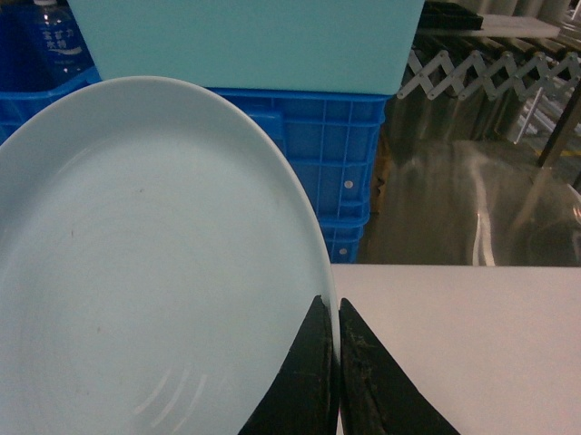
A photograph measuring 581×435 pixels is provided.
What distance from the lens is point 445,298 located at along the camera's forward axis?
1.433 ft

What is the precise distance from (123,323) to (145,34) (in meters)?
0.295

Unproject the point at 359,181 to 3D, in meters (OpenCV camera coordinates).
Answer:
(0.074, -0.052, 0.429)

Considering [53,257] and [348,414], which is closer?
[348,414]

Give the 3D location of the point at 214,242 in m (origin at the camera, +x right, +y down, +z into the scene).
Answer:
(-0.027, 0.006, 0.122)

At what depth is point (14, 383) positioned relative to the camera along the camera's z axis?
0.132 metres

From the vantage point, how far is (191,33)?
1.055 ft

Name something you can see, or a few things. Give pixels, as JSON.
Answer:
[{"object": "folding metal lattice", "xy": [472, 72]}, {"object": "clear plastic sheet", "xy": [472, 199]}]

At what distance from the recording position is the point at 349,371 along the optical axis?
0.077 meters

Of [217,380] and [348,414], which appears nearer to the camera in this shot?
[348,414]

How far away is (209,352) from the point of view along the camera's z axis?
115 millimetres

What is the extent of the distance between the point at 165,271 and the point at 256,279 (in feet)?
0.115

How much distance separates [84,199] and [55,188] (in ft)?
0.050

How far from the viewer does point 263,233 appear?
11.4 centimetres

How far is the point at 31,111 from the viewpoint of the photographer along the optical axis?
35.4 cm

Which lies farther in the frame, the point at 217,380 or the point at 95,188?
the point at 95,188

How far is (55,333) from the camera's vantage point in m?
0.135
